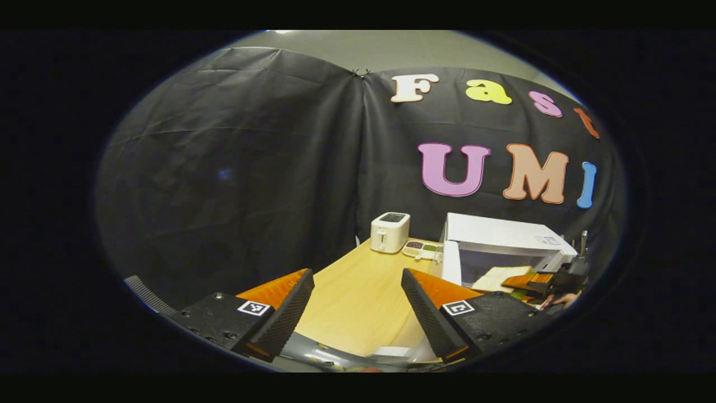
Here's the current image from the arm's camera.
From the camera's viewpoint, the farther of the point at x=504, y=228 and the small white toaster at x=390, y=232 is the small white toaster at x=390, y=232.
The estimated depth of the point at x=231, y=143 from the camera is 43.8 centimeters.
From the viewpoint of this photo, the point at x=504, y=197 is 61.3 centimeters away.
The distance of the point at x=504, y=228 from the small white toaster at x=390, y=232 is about 42.4 centimeters.
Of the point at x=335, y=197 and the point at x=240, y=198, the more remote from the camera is the point at x=335, y=197.
